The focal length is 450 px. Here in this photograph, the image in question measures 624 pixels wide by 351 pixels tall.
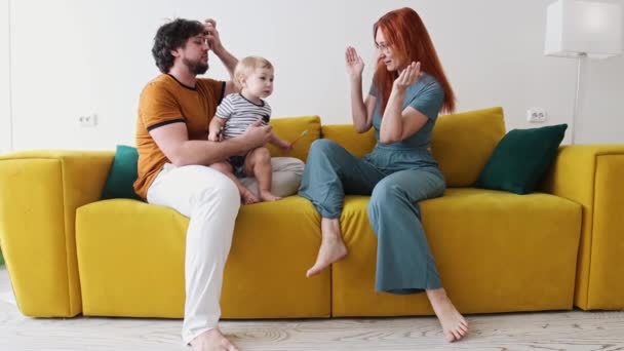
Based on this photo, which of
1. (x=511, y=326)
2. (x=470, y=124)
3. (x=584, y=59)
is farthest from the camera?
(x=584, y=59)

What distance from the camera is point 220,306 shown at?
4.91 ft

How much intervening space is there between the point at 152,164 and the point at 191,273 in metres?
0.53

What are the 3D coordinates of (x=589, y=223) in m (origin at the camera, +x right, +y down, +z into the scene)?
(0.96, 0.16, 1.55)

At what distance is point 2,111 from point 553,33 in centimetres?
318

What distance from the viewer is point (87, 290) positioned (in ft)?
5.14

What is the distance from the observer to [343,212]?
1.54 meters

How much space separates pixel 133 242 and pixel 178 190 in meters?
0.24

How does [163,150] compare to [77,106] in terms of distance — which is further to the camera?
[77,106]

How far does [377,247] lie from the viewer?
1511mm

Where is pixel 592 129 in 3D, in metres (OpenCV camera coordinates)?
(1.69, -0.28, 2.71)

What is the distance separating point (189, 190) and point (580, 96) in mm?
2378

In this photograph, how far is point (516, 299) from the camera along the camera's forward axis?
1.57 metres

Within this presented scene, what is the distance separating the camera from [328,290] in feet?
5.10

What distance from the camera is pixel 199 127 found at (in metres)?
1.75

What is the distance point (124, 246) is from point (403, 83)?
3.67 ft

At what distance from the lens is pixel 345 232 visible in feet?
4.99

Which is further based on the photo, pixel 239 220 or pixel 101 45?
pixel 101 45

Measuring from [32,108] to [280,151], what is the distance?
1.67m

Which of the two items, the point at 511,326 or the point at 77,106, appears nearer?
the point at 511,326

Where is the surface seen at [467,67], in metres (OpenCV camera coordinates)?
(0.91, -0.63, 2.62)

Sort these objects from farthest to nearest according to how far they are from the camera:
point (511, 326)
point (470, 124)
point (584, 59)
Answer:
point (584, 59) → point (470, 124) → point (511, 326)

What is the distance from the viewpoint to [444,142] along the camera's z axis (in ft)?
6.91
